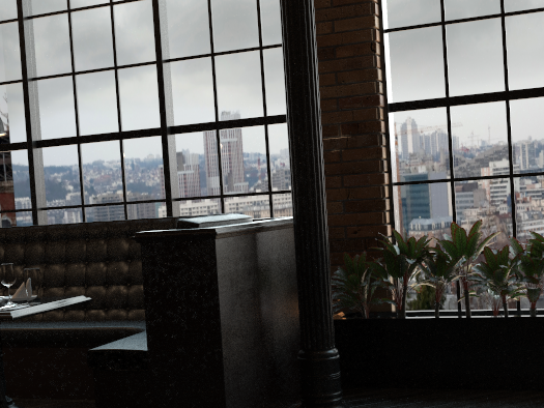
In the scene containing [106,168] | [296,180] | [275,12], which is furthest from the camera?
[106,168]

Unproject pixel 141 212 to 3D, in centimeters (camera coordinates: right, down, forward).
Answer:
(-103, 7, 723)

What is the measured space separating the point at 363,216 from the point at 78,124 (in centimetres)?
250

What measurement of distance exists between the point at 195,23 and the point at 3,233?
7.19 feet

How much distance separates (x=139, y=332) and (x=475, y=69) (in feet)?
9.42

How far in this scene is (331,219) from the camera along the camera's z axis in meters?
6.51

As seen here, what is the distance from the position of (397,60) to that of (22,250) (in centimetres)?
311

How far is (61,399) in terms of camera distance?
245 inches

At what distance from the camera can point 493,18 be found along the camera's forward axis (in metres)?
6.33

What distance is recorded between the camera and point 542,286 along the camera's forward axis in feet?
20.6

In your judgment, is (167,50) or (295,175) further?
(167,50)

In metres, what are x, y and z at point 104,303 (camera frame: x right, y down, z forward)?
(-1.22, 0.73, 6.60)

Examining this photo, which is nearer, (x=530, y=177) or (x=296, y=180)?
(x=296, y=180)

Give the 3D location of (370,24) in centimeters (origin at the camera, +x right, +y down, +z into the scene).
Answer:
(67, -122, 639)

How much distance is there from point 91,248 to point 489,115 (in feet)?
9.72

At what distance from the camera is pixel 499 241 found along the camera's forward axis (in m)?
6.35

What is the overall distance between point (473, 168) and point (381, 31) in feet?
3.73

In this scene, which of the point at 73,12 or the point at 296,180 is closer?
the point at 296,180

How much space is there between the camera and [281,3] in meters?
5.46

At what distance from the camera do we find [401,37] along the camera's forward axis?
654cm

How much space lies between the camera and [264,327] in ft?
17.4

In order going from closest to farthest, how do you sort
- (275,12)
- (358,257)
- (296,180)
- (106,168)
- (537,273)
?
1. (296,180)
2. (537,273)
3. (358,257)
4. (275,12)
5. (106,168)

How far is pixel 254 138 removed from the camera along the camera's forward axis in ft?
22.7
